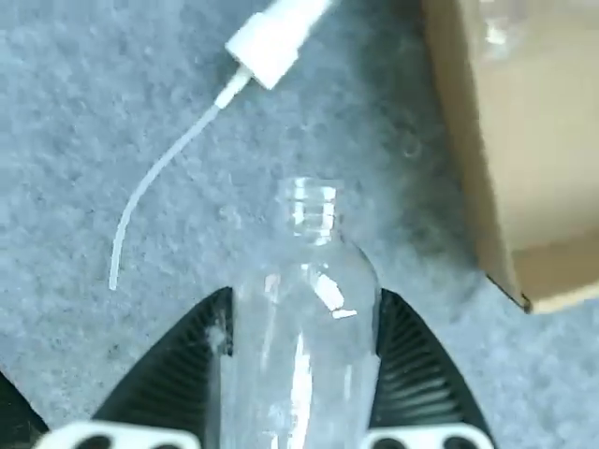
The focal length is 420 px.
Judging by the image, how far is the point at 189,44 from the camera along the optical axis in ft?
0.54

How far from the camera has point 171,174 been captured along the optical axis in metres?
0.18

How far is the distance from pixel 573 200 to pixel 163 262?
18.5cm

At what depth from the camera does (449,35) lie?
0.14 m

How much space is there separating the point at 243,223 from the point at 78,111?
0.262ft

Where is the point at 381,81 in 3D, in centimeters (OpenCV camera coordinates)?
(2.9, -5.9, 17.3)

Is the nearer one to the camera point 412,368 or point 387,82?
point 412,368

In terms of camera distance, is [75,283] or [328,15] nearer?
[328,15]

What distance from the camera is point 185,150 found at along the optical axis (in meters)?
0.18

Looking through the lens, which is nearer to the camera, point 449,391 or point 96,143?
point 449,391

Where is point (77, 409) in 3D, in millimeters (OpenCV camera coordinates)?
(-114, 90, 206)

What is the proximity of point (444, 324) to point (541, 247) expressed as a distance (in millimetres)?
56

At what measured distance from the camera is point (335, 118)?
0.18 m

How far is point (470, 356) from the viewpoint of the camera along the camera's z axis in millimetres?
209

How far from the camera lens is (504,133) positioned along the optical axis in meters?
0.18

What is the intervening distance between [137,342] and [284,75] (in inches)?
5.47

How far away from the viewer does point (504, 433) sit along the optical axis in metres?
0.22
